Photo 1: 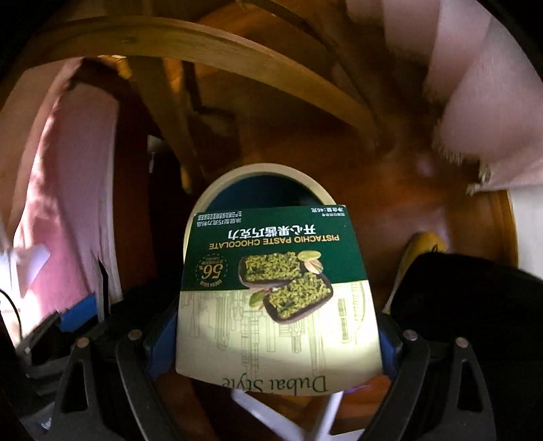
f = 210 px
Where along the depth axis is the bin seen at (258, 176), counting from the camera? 27.6 centimetres
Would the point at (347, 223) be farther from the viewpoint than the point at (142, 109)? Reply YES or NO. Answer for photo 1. NO
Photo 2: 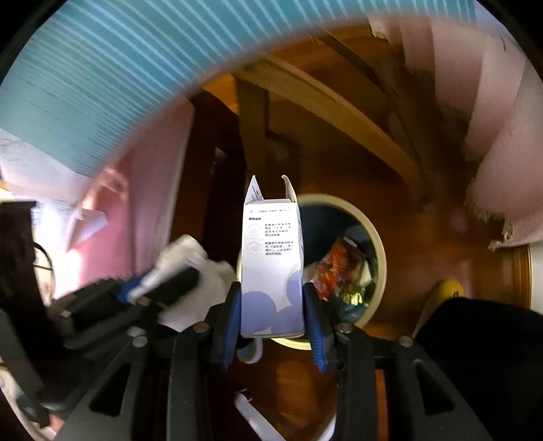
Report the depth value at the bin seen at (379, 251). 25.6 centimetres
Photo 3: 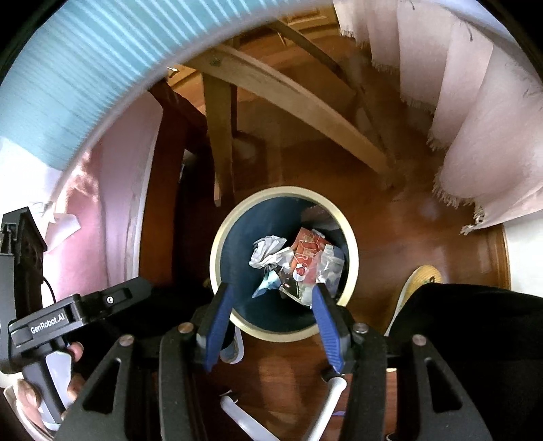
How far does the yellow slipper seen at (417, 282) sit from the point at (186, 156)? 92.0 centimetres
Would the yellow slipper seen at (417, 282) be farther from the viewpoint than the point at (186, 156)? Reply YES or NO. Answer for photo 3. NO
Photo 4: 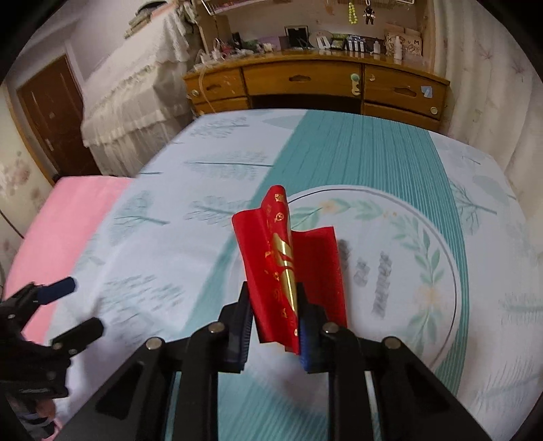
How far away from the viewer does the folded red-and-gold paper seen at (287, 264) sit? 9.7 centimetres
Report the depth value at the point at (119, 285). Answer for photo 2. 12.5 centimetres
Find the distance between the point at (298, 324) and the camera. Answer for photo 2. 9.6 centimetres
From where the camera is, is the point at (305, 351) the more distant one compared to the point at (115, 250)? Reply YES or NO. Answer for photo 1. NO
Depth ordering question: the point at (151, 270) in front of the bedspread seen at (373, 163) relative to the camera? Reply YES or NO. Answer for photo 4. YES
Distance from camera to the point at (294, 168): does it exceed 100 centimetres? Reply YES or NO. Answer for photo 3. NO
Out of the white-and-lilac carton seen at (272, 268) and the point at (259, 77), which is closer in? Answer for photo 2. the white-and-lilac carton seen at (272, 268)
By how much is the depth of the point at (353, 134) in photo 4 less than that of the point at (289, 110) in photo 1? 22.7 centimetres
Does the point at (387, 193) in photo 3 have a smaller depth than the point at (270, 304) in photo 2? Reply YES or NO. NO
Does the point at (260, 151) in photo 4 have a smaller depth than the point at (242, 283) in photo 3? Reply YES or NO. YES
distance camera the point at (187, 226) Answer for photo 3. 71.3 centimetres
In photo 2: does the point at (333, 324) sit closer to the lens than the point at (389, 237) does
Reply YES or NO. YES
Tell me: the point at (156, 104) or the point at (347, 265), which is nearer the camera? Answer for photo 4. the point at (347, 265)
